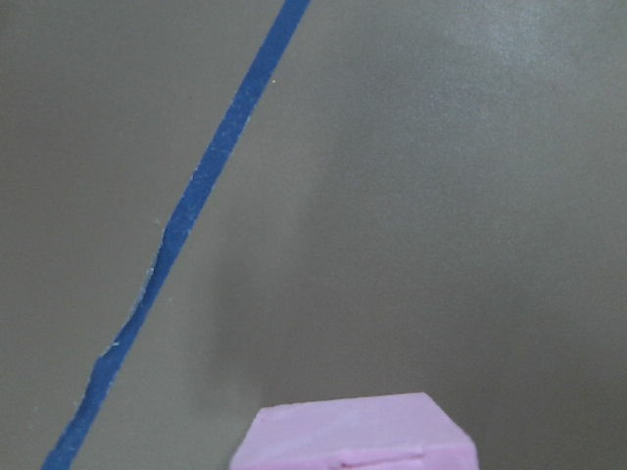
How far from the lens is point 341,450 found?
11.6 centimetres

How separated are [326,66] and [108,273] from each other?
124 mm

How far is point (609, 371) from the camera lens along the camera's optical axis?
17.0cm

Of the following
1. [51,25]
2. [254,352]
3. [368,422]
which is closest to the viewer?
[368,422]

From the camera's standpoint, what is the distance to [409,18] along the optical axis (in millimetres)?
190

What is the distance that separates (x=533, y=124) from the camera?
18.3cm

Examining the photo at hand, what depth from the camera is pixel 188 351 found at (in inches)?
6.95

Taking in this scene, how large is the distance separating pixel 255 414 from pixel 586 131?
0.17 metres

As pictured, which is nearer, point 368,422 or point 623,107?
point 368,422

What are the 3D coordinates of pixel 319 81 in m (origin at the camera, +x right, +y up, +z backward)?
(0.003, 0.063, -0.188)

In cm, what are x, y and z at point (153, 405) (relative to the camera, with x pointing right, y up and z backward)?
(-6.2, -6.7, -17.4)

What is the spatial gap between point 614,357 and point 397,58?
5.72 inches

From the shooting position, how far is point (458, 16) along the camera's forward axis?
190 millimetres

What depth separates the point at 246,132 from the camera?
0.19 metres

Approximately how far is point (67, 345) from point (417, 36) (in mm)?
190

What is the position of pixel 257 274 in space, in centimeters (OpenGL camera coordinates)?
(-2.2, -1.6, -17.9)

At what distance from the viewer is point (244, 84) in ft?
0.62

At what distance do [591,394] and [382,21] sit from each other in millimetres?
169

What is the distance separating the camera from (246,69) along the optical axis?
191 mm

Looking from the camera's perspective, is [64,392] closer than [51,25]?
Yes

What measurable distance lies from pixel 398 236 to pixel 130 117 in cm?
12.2

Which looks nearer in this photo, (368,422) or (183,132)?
(368,422)

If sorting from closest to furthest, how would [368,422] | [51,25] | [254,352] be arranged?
[368,422]
[254,352]
[51,25]
